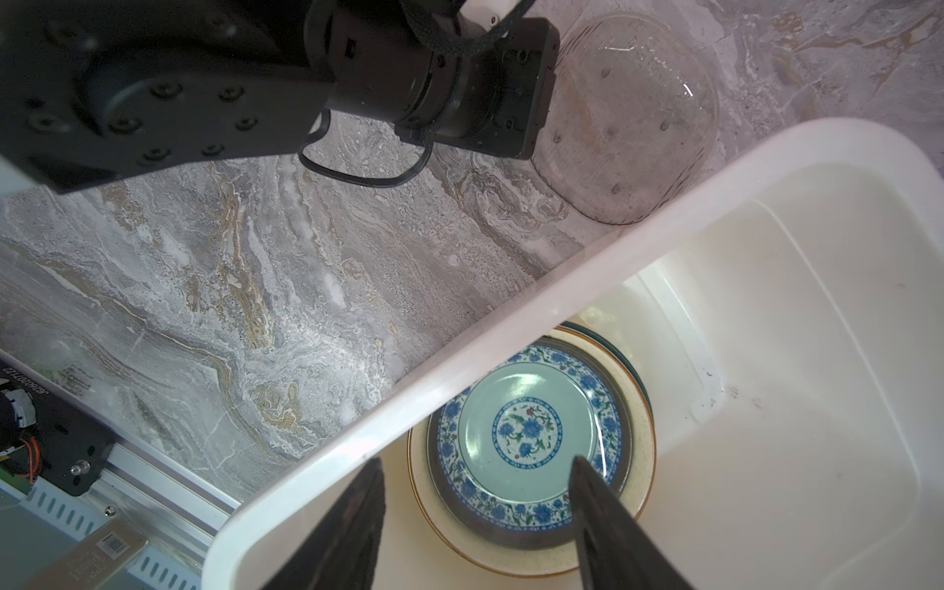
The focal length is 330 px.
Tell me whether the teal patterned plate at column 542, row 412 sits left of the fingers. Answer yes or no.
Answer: no
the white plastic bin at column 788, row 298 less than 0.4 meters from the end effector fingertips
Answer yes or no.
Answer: yes
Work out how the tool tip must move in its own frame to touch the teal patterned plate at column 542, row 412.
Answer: right: 0.053 meters, then down: 0.106 meters, then forward: 0.127 meters
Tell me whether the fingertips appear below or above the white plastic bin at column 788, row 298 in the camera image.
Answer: below
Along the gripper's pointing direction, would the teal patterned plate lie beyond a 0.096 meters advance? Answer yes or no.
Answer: yes
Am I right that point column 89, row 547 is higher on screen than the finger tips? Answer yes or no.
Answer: no
